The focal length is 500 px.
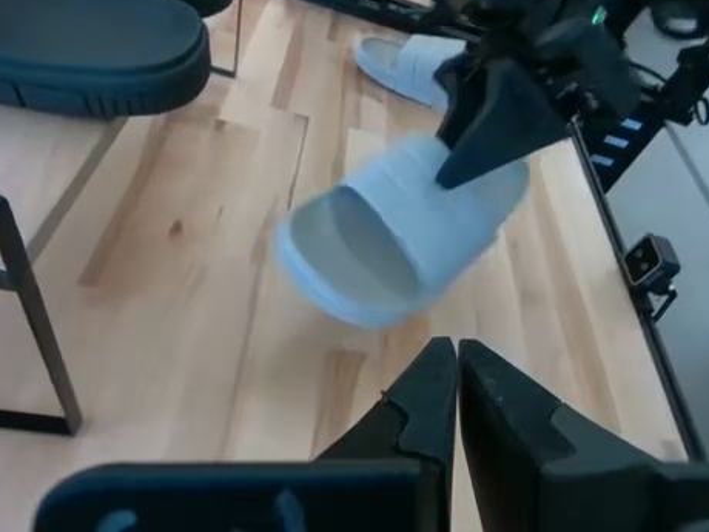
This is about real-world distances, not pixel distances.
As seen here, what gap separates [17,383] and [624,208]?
2.14 metres

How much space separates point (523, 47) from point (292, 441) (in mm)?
272

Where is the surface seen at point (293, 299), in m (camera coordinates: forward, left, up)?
(0.397, 0.046, -0.027)

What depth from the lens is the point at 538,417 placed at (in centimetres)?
6.6

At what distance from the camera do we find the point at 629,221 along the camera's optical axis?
6.306ft

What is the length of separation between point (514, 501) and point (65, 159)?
0.25 meters

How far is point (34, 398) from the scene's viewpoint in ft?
1.02

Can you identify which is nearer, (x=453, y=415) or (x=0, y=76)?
(x=453, y=415)

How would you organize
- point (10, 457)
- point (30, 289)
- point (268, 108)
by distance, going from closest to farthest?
point (30, 289), point (10, 457), point (268, 108)

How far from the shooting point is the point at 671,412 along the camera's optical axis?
41.2 centimetres

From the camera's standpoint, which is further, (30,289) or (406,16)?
(406,16)

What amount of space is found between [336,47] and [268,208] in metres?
0.32

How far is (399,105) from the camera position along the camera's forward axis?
0.61 metres

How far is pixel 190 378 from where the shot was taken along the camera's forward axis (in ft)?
1.12

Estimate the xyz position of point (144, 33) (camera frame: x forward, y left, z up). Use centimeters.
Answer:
(26.4, 10.4, 11.7)

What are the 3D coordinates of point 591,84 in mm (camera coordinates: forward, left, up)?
(230, -114, 88)

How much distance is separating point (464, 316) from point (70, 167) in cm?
30.3

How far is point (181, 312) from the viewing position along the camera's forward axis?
1.209 feet

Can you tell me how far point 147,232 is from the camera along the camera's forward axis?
1.330ft

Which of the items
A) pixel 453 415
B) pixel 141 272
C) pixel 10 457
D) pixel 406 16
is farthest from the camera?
pixel 406 16

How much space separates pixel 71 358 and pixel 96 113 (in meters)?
0.16

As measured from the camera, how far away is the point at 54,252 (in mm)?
376
